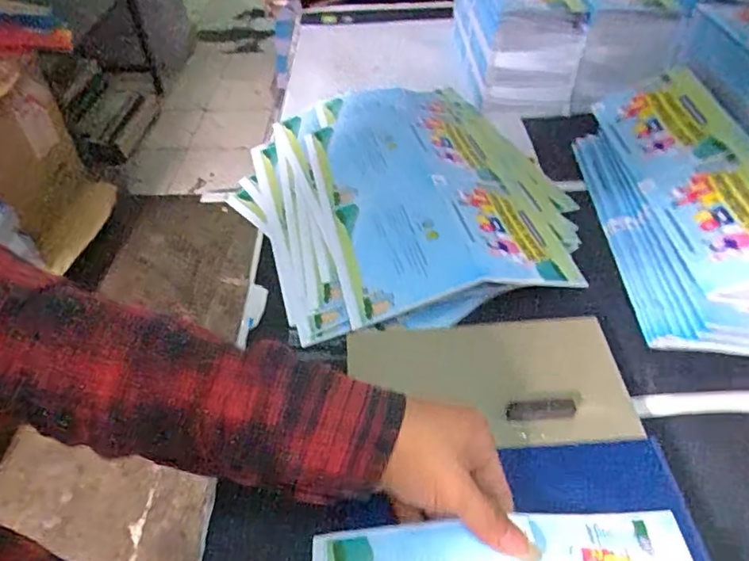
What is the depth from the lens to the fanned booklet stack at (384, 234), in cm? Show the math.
Opposite edges: (229, 206), (578, 206)
Real size parallel to the image plane ≈ 38.0 cm
Size in pixels = 578 − 229 = 349 px
Focal length ≈ 540 px
Depth = focal length × real size ÷ size in pixels = 540 × 38.0 ÷ 349 = 58.8 cm
